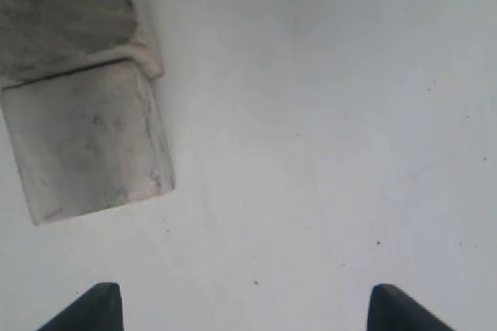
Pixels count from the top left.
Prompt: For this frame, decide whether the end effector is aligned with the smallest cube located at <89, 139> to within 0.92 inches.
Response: no

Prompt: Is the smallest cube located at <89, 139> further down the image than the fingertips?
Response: no

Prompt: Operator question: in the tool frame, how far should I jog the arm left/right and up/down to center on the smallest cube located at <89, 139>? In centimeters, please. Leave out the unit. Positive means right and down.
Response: (-4.2, -3.9)

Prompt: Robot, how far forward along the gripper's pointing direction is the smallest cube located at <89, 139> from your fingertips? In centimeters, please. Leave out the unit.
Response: 2.6

